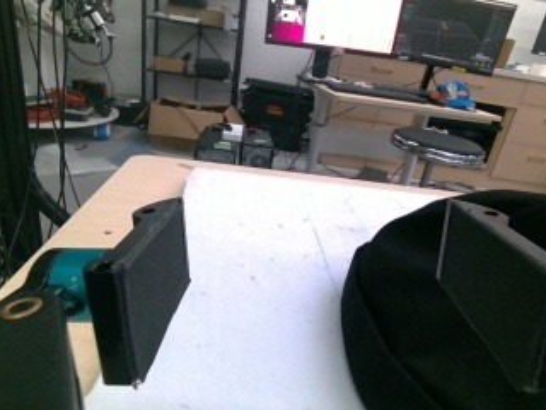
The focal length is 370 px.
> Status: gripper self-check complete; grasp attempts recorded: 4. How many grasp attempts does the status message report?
4 attempts
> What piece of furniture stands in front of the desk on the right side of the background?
A round stool
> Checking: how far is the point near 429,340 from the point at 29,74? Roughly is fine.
2.9 meters
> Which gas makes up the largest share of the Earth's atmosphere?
Nitrogen
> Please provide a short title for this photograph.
Robot Gripper Above a Laboratory Worktable
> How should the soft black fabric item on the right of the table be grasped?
Pinch a raised fold or edge of the fabric gently between the jaws and lift it slowly.
